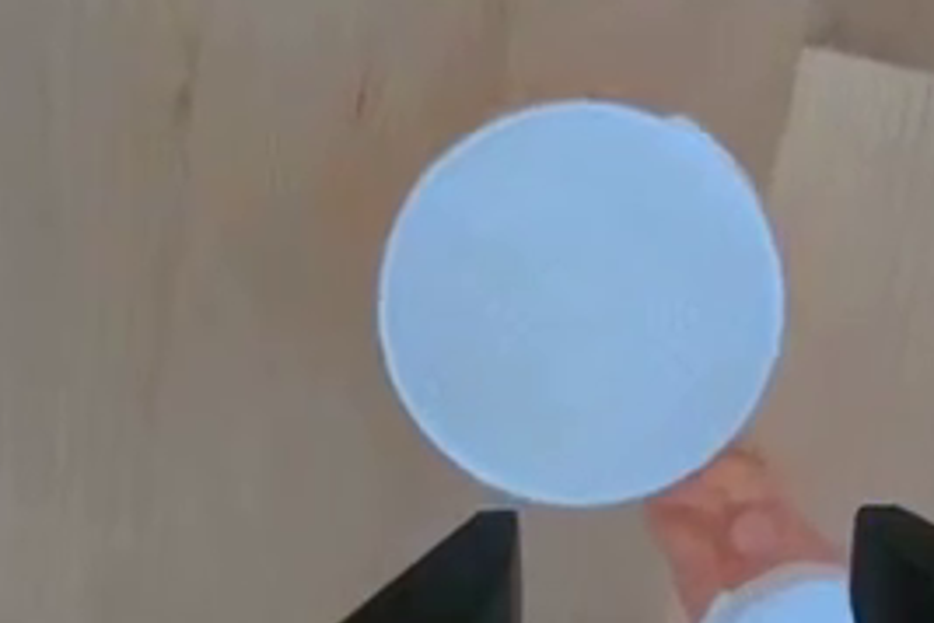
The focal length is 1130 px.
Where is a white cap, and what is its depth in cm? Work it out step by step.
Position in the image: (582, 267)
Edge pixels: (379, 304), (781, 304)
Size in the image = 781 - 379 = 402 px
Real size ≈ 4.3 cm
Distance = focal length × real size / size in the image = 1130 × 4.3 / 402 = 12.1 cm
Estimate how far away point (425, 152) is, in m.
0.182
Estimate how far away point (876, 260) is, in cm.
19.3
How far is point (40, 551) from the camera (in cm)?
19.2
